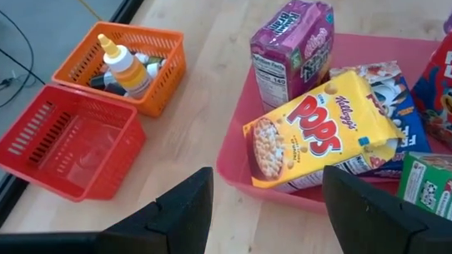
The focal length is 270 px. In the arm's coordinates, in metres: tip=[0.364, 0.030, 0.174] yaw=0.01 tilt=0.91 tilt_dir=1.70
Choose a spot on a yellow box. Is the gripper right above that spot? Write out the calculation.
Yellow box: pixel (328, 129)
Spot straight below the gripper: (279, 245)
Error right in the picture ≈ 0.049 m
Error up in the picture ≈ 0.077 m
Picture right, in the arm's axes = (cos(yaw), sin(yaw)) = (cos(0.01), sin(0.01)) = (1.000, 0.010)
Picture up, in the arm's axes = (-sin(yaw), cos(yaw)) = (-0.010, 1.000)
Move = error right × picture right + error up × picture up = 0.049 × (1.000, 0.010) + 0.077 × (-0.010, 1.000) = (0.048, 0.077) m
New position = tip + move = (0.364, 0.030) + (0.048, 0.077) = (0.412, 0.107) m
Distance to move = √(0.048² + 0.077²) = 0.091 m
Lined up (within 0.02 m)? 0.091 ≥ 0.02, so no
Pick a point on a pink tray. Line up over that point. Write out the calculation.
Pink tray: pixel (360, 50)
Spot straight below the gripper: (279, 245)
Error right in the picture ≈ 0.103 m
Error up in the picture ≈ 0.186 m
Picture right, in the arm's axes = (cos(yaw), sin(yaw)) = (cos(0.01), sin(0.01)) = (1.000, 0.010)
Picture up, in the arm's axes = (-sin(yaw), cos(yaw)) = (-0.010, 1.000)
Move = error right × picture right + error up × picture up = 0.103 × (1.000, 0.010) + 0.186 × (-0.010, 1.000) = (0.101, 0.187) m
New position = tip + move = (0.364, 0.030) + (0.101, 0.187) = (0.465, 0.217) m
Distance to move = √(0.101² + 0.187²) = 0.213 m
Lined up already (within 0.02 m)? 0.213 ≥ 0.02, so no
